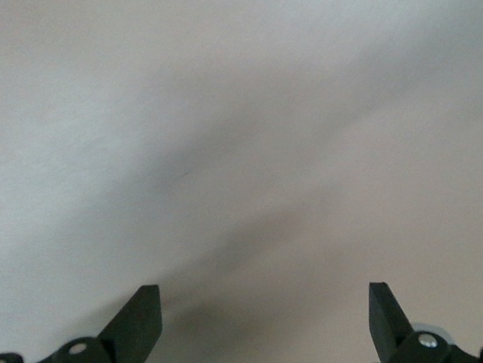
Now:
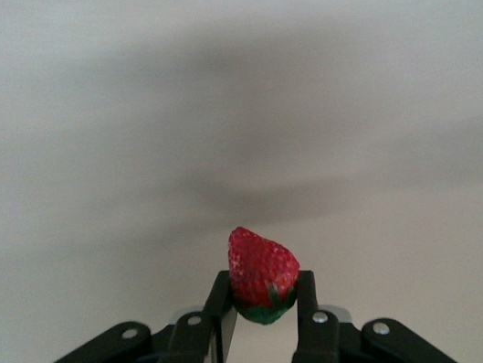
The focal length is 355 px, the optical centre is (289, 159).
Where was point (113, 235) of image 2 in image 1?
[430, 278]
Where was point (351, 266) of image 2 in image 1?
out of view
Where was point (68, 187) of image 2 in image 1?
[395, 250]
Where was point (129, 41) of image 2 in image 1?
[446, 124]
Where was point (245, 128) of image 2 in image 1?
out of view
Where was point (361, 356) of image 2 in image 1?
on the gripper
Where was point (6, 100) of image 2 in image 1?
[351, 196]
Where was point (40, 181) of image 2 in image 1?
[372, 252]
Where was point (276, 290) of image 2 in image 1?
moved
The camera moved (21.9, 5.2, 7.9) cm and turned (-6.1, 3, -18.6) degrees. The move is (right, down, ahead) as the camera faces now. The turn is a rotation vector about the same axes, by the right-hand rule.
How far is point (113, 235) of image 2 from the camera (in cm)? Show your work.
Match in image 1: (430, 278)
Lens distortion: small
Without the rotation = (430, 278) rotated by (6.1, -3, 18.6) degrees = (368, 270)
Disparity in x = 368 − 113 = 255 px
Pixels from centre = 368 − 289 = 79 px
Depth = (focal length × move right − pixels from centre × move ahead) ÷ disparity = (355 × 21.9 − 79 × 7.9) ÷ 255 = (7774.5 − 624.1) ÷ 255 = 7150.4 ÷ 255 = 28.0 cm
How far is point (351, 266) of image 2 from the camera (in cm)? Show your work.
Match in image 1: out of view, so can't triangulate
Depth by eye ≈ 27.6 cm
